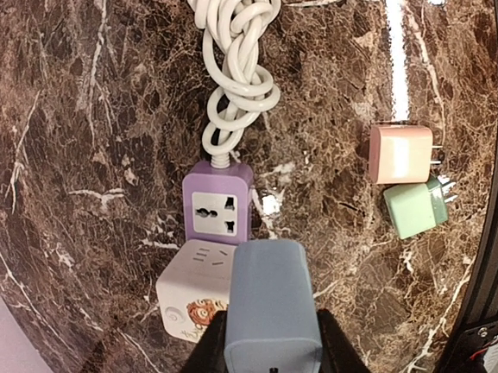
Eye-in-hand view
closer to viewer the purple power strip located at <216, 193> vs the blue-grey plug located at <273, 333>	blue-grey plug
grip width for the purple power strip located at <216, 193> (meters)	0.049
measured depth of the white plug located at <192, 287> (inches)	6.5
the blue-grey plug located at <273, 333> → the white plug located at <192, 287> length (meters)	0.112
